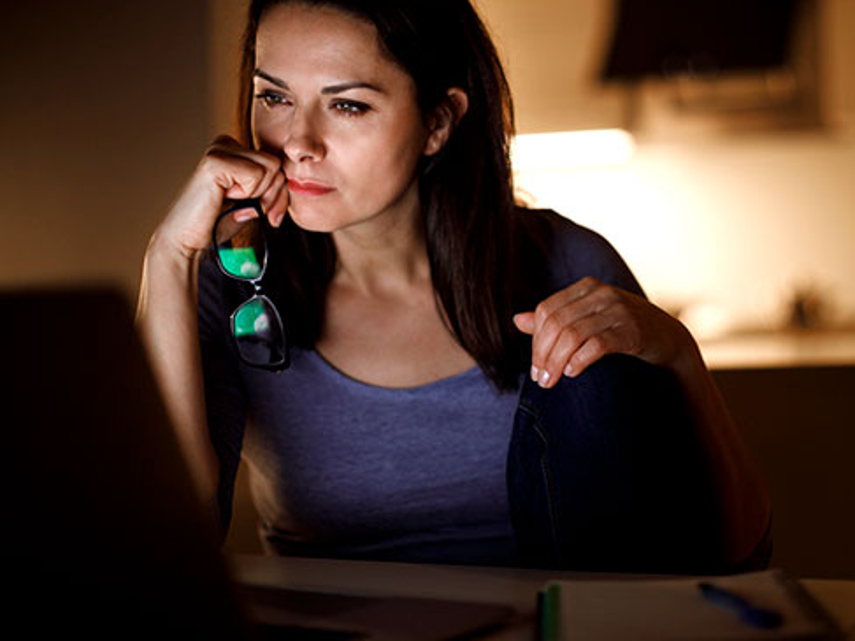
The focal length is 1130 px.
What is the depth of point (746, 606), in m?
0.630
